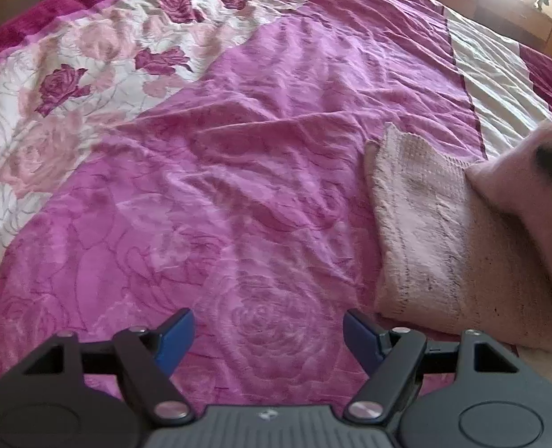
The bedspread @ (219, 160) sits 0.319 metres from the camera.
The z-distance from the camera to the knitted garment @ (434, 227) is 0.273 metres.
Judging by eye, the spot at (202, 391) is 0.177 metres from the camera.
When the spot at (264, 138) and the spot at (322, 338) are compared by distance to the camera, the closer is the spot at (322, 338).
The depth of the spot at (127, 197) is 0.264 metres.
The estimated depth of the spot at (137, 245) from the camera is 0.232 metres.
